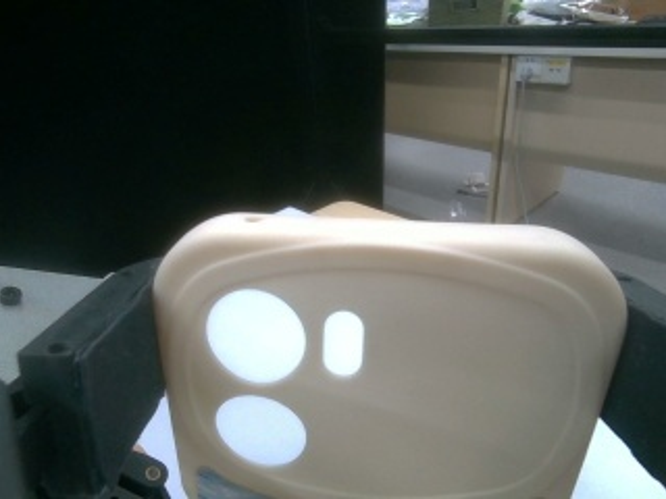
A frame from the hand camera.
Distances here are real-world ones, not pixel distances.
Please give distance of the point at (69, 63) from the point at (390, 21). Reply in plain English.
The segment joining the point at (69, 63) and the point at (390, 21) has a length of 1.325 m.
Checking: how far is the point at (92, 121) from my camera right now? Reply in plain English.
The camera is separated from the point at (92, 121) by 0.957 m.
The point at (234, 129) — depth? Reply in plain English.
The point at (234, 129) is at a depth of 1.303 m.
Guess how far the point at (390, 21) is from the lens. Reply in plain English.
Relative to the camera, the point at (390, 21) sits at a depth of 1.827 m.
